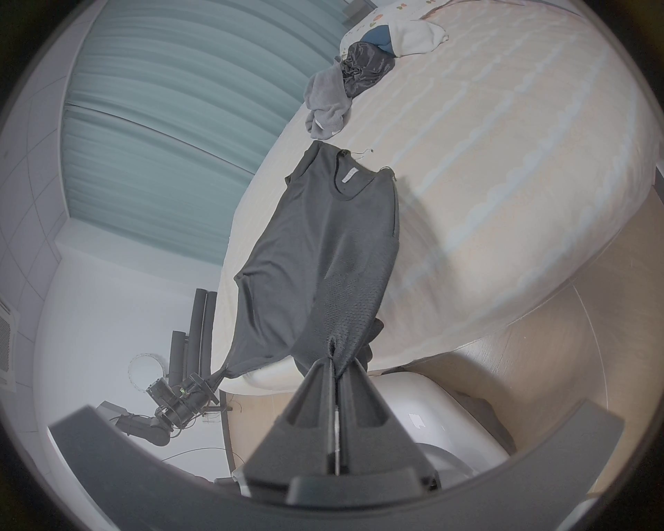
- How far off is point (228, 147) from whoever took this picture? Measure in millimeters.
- Looks like 1273 millimeters.
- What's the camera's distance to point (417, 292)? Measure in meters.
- That's 0.169 meters.
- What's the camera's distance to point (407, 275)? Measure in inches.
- It's about 7.1 inches away.
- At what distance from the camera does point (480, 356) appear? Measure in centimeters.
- It's 36.8 centimeters away.
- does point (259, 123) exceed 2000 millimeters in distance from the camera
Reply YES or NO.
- NO
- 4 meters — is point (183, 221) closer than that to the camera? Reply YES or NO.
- YES
